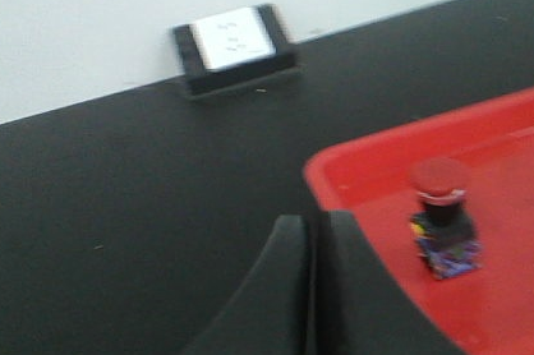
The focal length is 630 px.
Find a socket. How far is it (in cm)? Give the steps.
Position in the image: (235, 46)
Opposite edges: (181, 62), (284, 32)
Size in pixels = sqrt((284 - 181)^2 + (62 - 32)^2) = 107 px
Physical size: about 14.2 cm
Depth = focal length * physical size / size in pixels = 630 * 14.2 / 107 = 83.6 cm
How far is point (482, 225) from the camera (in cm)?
48.2
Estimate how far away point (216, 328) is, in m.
0.08
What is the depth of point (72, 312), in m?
0.49
